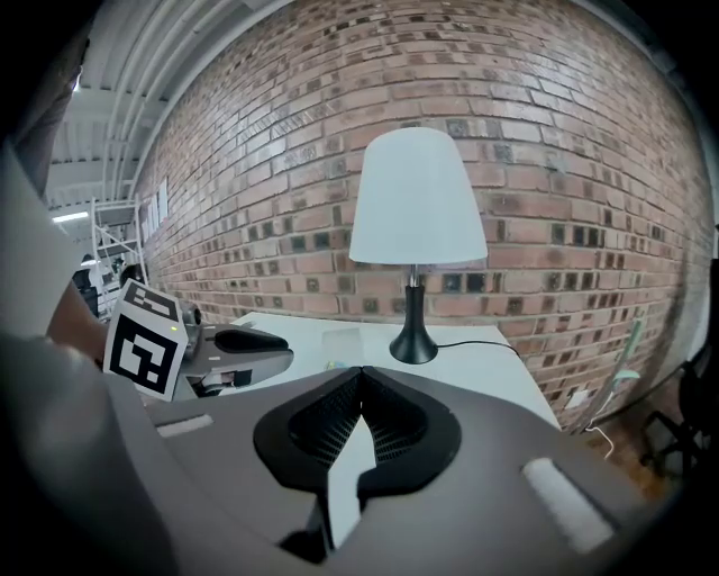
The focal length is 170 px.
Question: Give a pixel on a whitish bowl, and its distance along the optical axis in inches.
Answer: No whitish bowl in view

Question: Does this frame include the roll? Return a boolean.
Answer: False

Question: Locate the black stem with one point.
Answer: (415, 325)

Question: The spot at pixel (276, 136) is how far from the camera (inches)? Just the number.
Answer: 14.9

Question: How far back is the spot at pixel (446, 279) relative to the spot at pixel (430, 390), as seen by the camera (inches)? Just the number.
Answer: 11.5

